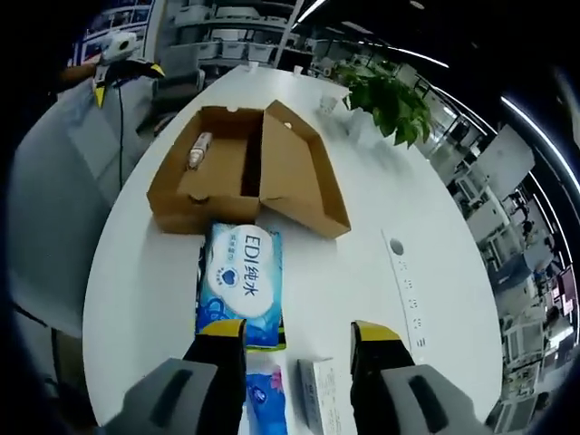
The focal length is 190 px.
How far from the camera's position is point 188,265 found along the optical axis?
0.24m

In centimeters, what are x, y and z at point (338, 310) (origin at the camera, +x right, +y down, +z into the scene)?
(5.9, 11.9, 27.3)

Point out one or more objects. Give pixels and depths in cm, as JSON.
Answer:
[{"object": "box", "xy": [217, 172], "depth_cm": 34.7}]

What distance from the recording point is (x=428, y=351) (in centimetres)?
26.6

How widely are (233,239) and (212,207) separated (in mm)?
53

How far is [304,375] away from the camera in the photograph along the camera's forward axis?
0.594 feet

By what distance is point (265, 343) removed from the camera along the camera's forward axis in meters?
0.19

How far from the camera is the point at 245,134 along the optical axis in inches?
16.80

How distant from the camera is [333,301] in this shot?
0.28 metres

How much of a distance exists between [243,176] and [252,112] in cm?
17.0

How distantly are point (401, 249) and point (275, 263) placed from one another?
0.31 metres

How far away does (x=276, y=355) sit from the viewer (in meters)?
0.21

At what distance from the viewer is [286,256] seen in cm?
29.6

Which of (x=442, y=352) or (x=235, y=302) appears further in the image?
(x=442, y=352)

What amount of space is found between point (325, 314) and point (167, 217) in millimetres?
268

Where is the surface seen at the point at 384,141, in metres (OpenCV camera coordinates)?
(0.389, -0.417, 0.751)

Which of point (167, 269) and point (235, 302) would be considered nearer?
point (235, 302)

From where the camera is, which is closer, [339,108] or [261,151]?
[261,151]
